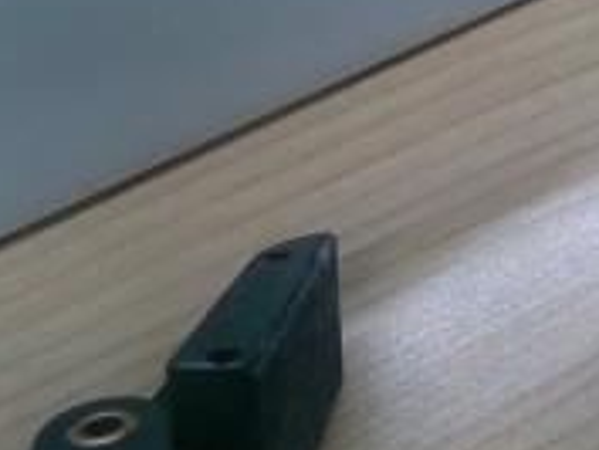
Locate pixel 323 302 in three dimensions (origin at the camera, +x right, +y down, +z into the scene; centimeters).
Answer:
(0.3, 0.9, 8.8)

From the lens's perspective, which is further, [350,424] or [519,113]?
[519,113]

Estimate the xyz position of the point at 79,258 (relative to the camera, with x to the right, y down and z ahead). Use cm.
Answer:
(-3.4, 0.6, 12.8)

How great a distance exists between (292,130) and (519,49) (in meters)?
0.046

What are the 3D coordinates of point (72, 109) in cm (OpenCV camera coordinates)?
(-3.1, -1.6, 11.3)

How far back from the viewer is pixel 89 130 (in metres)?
0.117

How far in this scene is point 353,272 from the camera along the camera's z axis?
117 mm

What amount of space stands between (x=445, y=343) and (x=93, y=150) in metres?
0.061

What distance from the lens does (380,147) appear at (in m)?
0.130

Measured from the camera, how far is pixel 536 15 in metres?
0.141

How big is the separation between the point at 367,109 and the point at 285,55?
0.064ft

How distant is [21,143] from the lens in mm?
114

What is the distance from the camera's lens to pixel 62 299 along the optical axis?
12.4 cm

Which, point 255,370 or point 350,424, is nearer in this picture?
point 255,370

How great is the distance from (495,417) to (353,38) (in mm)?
67

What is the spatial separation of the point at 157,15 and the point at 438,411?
6.7cm

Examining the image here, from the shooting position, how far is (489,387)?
0.103 m

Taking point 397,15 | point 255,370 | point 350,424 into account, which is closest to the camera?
point 255,370

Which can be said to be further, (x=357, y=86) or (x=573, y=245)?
(x=357, y=86)

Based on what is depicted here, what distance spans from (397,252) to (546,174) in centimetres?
2.9

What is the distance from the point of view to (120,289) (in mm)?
123

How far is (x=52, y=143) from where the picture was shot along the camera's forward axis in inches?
4.59

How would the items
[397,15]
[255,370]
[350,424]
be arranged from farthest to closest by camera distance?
[397,15] → [350,424] → [255,370]
